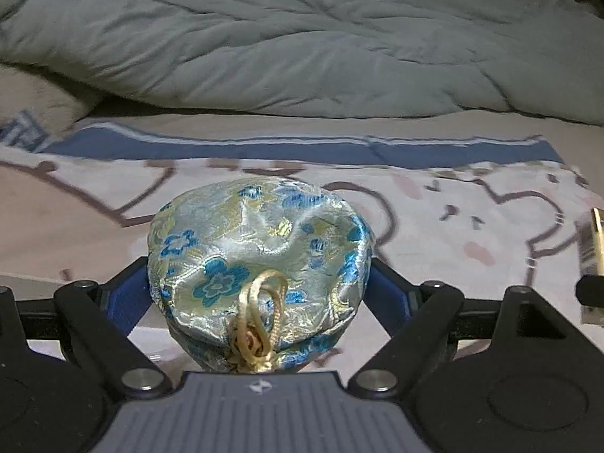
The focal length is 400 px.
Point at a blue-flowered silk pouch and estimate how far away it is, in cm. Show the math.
Pixel: (258, 266)
Edges: (148, 274), (367, 274)
Size in the image = 367 - 148 = 219 px
Actual size ~ 7.3 cm
Distance from the camera = focal length * actual size / size in the image = 400 * 7.3 / 219 = 13.3 cm
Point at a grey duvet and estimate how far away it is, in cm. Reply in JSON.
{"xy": [152, 15], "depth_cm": 61.7}
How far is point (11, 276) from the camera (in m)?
0.29
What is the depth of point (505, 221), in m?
0.47
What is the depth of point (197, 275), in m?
0.13
